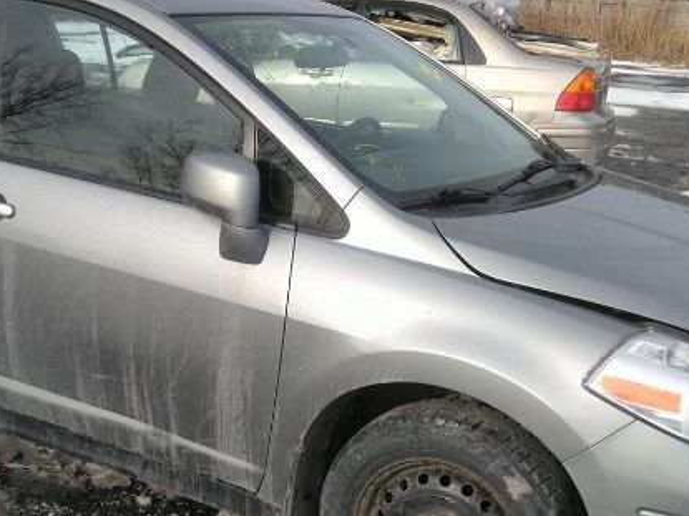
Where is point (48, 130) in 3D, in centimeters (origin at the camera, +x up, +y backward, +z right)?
(41, -294, -95)

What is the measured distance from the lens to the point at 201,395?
2667 millimetres

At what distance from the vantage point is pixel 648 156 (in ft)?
36.0

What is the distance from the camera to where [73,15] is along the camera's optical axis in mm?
3013

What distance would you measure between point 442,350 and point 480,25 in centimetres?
621

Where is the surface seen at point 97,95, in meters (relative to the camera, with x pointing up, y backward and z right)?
(0.52, -2.92, -0.79)

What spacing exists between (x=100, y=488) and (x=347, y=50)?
5.92ft

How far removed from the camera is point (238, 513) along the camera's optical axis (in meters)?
2.75

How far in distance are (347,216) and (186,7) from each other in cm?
98

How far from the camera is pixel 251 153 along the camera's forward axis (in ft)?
8.66

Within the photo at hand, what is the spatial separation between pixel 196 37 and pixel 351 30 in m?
0.96

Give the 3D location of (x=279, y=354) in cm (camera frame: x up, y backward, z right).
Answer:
(-26, -253, -18)

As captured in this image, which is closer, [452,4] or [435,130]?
[435,130]

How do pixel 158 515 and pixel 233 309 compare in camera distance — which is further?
pixel 158 515

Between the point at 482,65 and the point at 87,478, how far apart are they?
5527 mm

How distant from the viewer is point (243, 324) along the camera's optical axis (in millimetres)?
2563

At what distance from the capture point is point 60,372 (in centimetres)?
288

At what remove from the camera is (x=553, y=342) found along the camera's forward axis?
227 cm

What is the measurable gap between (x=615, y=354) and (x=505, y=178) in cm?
97

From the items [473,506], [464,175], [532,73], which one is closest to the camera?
[473,506]

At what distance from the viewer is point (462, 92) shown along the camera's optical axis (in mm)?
3702

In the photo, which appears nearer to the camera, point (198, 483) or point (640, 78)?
point (198, 483)

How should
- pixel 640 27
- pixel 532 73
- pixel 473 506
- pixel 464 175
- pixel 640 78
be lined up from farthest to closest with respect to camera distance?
pixel 640 27
pixel 640 78
pixel 532 73
pixel 464 175
pixel 473 506
